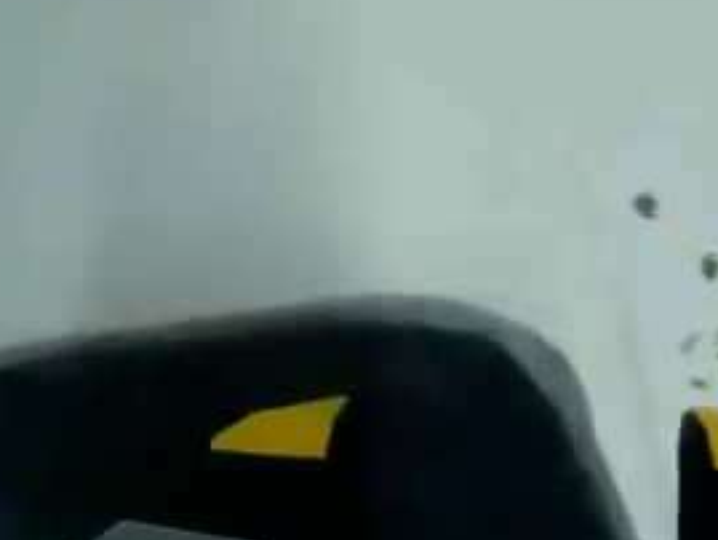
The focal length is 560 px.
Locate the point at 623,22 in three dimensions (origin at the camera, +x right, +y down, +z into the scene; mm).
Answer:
(114, -108, 212)

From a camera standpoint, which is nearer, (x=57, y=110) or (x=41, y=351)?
(x=41, y=351)

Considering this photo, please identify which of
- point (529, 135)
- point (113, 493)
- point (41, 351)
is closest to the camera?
point (113, 493)

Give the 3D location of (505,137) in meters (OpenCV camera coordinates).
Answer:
(0.052, -0.047, 0.193)

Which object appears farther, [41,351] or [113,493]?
[41,351]

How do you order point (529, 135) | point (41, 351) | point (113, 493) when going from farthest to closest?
point (529, 135)
point (41, 351)
point (113, 493)

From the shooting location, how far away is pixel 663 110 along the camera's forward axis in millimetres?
198

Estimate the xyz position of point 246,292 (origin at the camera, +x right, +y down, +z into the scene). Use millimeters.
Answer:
(-35, 8, 174)

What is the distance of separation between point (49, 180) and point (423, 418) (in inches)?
5.96

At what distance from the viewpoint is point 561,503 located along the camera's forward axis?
0.462 feet

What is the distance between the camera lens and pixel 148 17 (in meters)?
0.208

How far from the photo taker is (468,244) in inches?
7.11

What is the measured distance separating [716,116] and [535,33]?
0.287 ft

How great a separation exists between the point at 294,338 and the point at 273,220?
0.039 meters

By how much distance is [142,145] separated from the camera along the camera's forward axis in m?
0.190

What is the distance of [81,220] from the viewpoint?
18.1 cm

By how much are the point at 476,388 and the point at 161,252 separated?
0.347ft

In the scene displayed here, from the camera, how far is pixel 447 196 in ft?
0.610

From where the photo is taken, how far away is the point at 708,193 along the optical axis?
0.612ft

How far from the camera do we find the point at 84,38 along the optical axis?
0.670 feet

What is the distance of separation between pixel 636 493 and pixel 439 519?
0.066 meters

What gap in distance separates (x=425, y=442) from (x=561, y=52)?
160 mm
